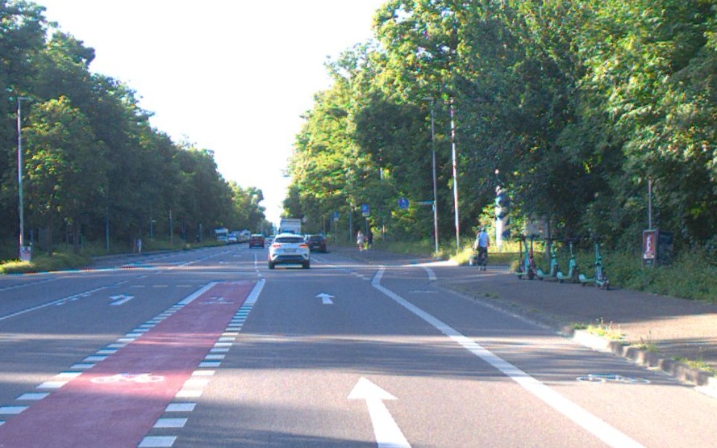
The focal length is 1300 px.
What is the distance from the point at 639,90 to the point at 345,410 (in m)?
18.4

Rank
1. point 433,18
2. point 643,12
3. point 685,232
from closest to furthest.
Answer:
point 643,12 → point 685,232 → point 433,18

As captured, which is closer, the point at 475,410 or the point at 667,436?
the point at 667,436

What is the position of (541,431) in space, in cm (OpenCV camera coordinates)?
(147, 159, 1051)

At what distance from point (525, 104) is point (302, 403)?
91.4 ft

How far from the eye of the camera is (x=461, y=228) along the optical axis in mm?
78921

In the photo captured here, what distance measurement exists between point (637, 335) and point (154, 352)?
6812 mm

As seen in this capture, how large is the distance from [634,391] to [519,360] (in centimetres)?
315

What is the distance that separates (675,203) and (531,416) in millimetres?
19786

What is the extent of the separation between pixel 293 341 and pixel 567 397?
6679mm

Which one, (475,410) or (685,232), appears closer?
(475,410)

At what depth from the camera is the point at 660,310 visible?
22835mm

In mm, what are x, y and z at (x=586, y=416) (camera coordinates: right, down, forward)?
(1983, 1597, 11343)

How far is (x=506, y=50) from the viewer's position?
44517 millimetres

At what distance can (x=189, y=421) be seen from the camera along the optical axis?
1072 centimetres

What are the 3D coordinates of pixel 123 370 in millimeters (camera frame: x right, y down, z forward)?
(-2709, 1611, 14989)

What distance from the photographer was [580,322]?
20.9 metres

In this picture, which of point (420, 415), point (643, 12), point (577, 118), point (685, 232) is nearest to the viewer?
point (420, 415)

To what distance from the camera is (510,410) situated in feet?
38.0

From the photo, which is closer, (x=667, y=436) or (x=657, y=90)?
(x=667, y=436)

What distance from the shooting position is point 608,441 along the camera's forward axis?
9995mm

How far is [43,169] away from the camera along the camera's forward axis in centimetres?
7431

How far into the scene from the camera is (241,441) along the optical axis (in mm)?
9790
